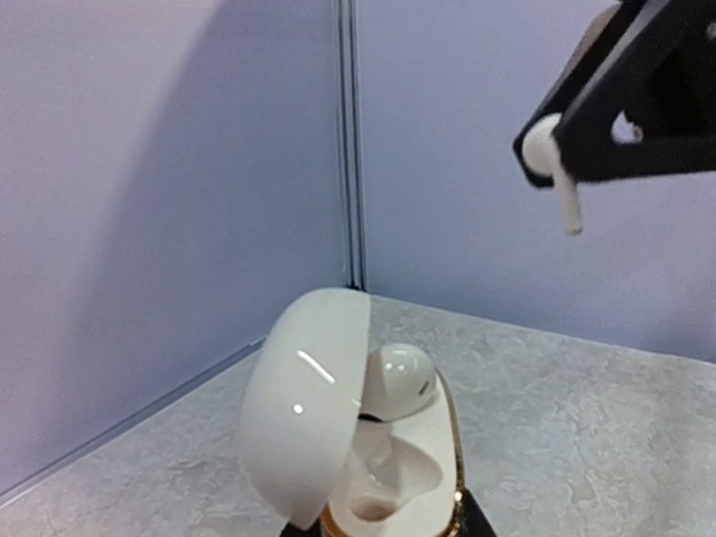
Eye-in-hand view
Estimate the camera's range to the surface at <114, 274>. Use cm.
57.0 cm.
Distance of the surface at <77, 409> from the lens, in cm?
Maybe 54.2 cm.
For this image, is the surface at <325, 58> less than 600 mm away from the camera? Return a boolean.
False
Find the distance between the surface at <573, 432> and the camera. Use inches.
The surface at <573, 432> sits about 20.5 in away.
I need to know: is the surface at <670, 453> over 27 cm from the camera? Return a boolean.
True
